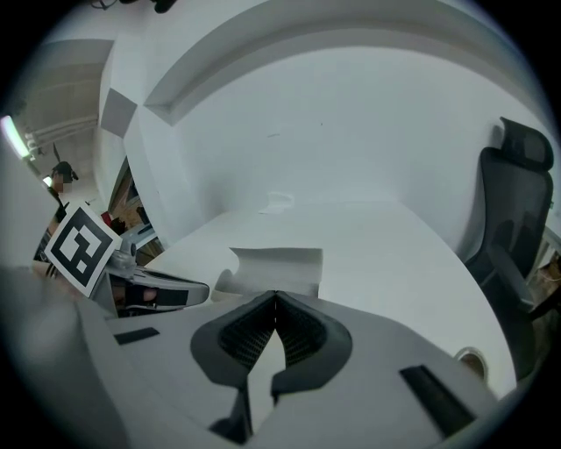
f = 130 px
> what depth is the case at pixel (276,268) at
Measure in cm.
21.6 cm.
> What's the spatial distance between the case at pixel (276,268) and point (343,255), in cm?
13.0 cm.
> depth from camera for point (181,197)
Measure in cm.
64.8 cm.
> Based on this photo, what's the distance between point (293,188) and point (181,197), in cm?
62.6 cm.
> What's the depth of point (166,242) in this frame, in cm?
74.6 cm.
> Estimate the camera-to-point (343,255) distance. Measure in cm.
23.7 cm.
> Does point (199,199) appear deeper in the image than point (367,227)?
Yes.
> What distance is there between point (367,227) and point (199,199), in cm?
81.7 cm.
